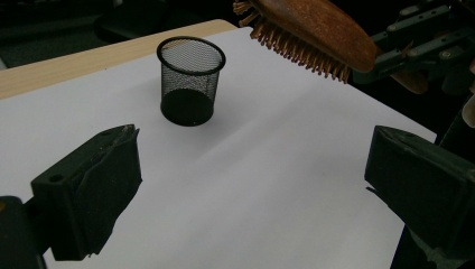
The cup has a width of 7.5 cm.
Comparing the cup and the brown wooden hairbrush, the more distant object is the cup.
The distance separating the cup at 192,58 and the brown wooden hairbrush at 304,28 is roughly 22.6 cm.
